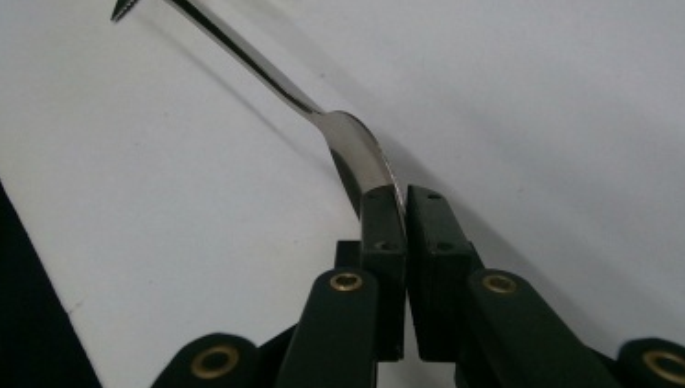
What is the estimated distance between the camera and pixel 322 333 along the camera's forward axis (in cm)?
5.8

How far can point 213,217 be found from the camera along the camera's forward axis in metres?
0.14

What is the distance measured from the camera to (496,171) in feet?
0.40

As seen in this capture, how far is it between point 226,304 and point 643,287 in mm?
117

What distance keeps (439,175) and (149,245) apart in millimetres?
101

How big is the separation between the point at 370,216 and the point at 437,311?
0.95 inches

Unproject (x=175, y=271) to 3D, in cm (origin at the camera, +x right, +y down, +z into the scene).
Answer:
(-5.5, 2.5, 13.4)

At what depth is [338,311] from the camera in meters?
0.06

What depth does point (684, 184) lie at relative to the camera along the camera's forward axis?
10.7 centimetres

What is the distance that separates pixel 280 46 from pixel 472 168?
92 millimetres

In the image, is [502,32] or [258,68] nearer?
[502,32]

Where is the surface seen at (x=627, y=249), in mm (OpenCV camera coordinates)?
(78, 15, 105)

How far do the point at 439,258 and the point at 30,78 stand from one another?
21.2 centimetres

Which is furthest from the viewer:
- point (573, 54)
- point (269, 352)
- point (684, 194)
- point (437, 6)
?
point (437, 6)

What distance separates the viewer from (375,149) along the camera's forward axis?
0.12 m

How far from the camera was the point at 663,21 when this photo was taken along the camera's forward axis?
0.408 feet

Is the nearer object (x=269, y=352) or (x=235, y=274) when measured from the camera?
(x=269, y=352)

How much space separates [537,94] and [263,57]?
0.10 metres

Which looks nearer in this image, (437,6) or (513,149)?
(513,149)

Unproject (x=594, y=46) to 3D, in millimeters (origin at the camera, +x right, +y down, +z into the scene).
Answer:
(84, -49, 127)

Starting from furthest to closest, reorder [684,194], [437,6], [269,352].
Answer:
[437,6]
[684,194]
[269,352]

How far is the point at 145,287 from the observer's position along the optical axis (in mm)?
134

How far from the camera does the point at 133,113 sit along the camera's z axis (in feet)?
0.54
